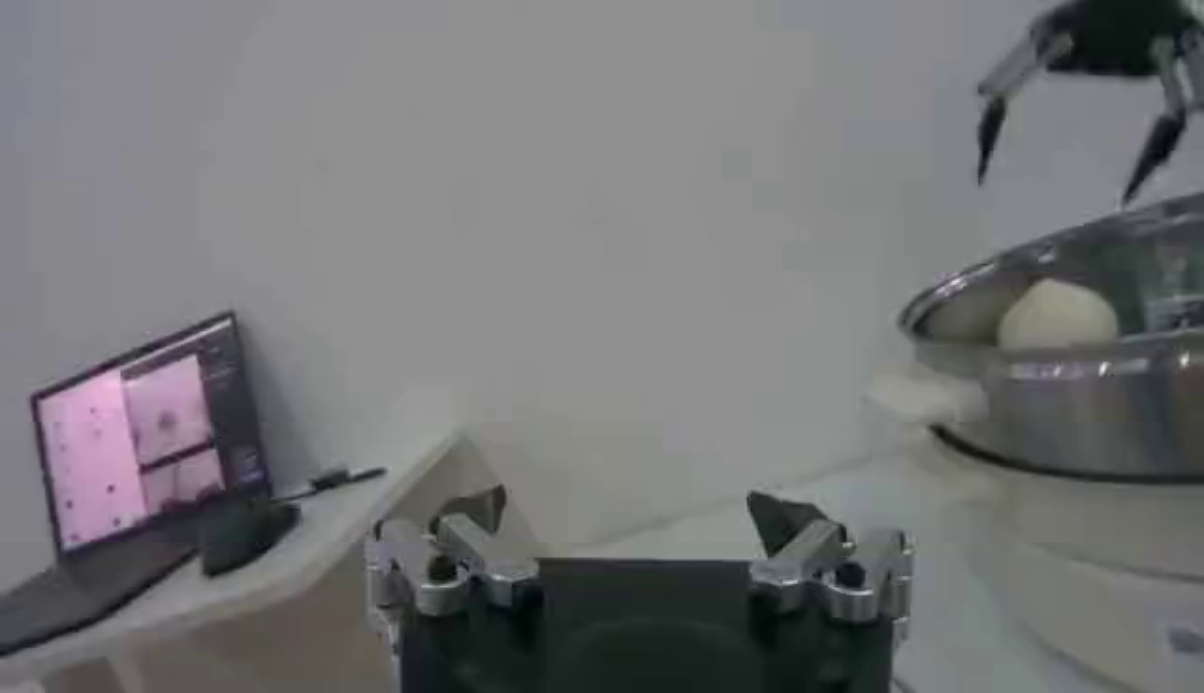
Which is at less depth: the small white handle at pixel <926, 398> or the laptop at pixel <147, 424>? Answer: Between the small white handle at pixel <926, 398> and the laptop at pixel <147, 424>, the one more in the foreground is the small white handle.
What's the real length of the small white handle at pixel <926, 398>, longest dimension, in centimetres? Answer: Measured along its longest side, the small white handle at pixel <926, 398> is about 7.8 centimetres.
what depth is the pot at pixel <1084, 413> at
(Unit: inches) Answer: In this image, the depth of the pot at pixel <1084, 413> is roughly 12.0 inches.
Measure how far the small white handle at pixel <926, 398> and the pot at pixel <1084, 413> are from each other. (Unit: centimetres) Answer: Straight-line distance, the small white handle at pixel <926, 398> to the pot at pixel <1084, 413>: 7.8 centimetres.
